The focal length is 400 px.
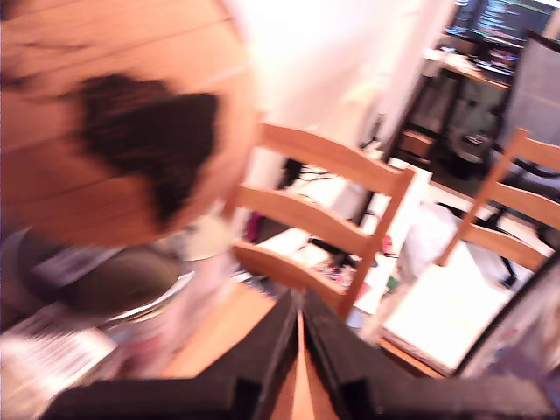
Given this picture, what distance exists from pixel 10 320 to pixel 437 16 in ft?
7.50

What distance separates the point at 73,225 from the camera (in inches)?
11.00

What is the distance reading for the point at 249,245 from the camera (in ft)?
2.89

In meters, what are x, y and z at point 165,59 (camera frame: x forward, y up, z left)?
(0.255, 0.096, 0.075)

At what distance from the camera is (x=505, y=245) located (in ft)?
3.68

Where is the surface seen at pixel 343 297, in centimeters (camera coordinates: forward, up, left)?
(80.8, -18.1, -12.2)

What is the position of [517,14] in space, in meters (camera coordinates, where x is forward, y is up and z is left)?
(2.711, 1.337, -1.601)

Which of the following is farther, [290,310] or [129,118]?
[129,118]

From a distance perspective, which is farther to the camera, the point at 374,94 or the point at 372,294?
the point at 374,94

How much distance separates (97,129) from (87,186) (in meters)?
0.04

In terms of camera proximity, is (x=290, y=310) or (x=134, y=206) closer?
(x=290, y=310)

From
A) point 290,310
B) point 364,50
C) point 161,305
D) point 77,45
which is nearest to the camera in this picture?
point 290,310

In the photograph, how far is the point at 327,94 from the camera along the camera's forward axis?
58.71 inches

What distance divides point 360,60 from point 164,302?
1521mm

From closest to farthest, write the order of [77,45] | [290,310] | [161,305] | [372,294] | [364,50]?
[290,310] < [77,45] < [161,305] < [372,294] < [364,50]

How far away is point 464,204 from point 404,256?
110.4 cm

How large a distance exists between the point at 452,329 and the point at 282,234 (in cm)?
57.4

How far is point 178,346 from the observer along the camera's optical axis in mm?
481

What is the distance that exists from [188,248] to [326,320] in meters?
0.40

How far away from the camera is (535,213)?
1.07 metres

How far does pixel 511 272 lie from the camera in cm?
206.0

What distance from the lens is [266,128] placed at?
788 millimetres

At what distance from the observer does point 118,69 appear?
0.24m
